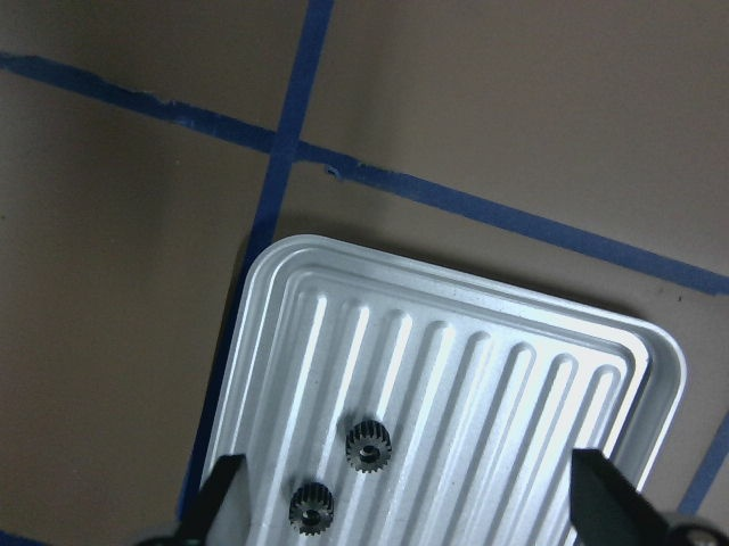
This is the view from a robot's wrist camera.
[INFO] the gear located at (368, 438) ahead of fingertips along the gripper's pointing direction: 3.2 in
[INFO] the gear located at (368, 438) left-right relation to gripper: left
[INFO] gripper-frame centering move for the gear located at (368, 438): left: 0.4 in; down: 1.1 in
